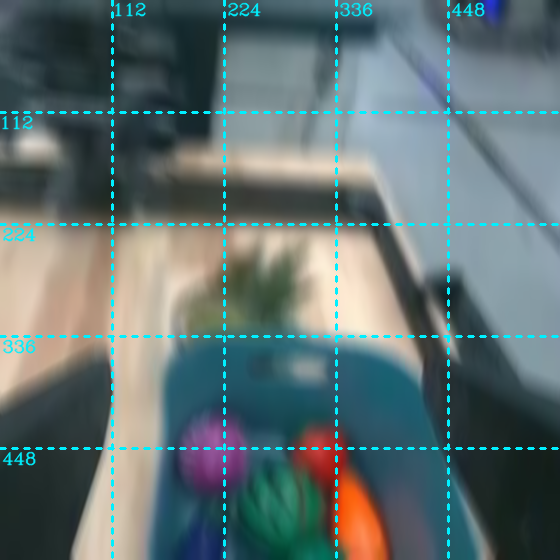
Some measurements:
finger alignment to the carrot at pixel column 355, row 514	8 cm to the right, then 22 cm down
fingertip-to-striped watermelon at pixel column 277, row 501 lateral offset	3 cm to the right
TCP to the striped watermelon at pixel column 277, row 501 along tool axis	18 cm
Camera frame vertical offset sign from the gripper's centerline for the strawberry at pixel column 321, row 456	down
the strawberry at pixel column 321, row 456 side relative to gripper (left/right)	right
